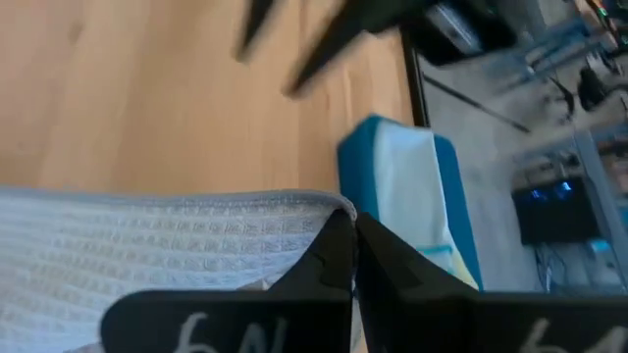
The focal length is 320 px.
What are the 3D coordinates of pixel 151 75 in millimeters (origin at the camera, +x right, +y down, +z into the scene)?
(-159, -99, 313)

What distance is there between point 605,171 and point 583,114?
0.789m

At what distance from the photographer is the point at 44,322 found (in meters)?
0.200

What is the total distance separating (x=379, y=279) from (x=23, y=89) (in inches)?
12.36

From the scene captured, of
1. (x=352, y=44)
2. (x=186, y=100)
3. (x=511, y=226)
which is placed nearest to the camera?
(x=352, y=44)

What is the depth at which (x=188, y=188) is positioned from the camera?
0.993ft

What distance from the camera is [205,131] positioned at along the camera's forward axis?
33.0 centimetres

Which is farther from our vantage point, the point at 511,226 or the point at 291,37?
the point at 511,226

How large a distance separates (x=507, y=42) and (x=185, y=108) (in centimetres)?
28.1

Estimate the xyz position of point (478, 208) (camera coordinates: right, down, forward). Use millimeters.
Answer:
(1209, 231, 2333)

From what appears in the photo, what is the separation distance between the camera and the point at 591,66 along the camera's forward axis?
108.93 inches

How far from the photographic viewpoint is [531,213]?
8.157 ft

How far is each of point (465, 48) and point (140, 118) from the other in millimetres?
272

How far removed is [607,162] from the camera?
7.730 ft

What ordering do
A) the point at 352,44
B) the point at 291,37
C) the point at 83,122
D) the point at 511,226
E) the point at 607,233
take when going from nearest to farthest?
the point at 352,44, the point at 83,122, the point at 291,37, the point at 607,233, the point at 511,226

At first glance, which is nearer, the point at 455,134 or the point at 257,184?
the point at 257,184

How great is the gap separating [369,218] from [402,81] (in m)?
0.549

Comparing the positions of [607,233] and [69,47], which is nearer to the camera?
[69,47]

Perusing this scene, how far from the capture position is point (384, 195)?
0.378 meters

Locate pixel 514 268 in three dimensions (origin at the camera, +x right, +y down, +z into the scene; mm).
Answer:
(1519, 689, 2392)

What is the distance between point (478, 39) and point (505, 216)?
282.5cm

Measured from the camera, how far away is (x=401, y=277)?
0.063m

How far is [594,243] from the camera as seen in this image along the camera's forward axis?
2276 mm
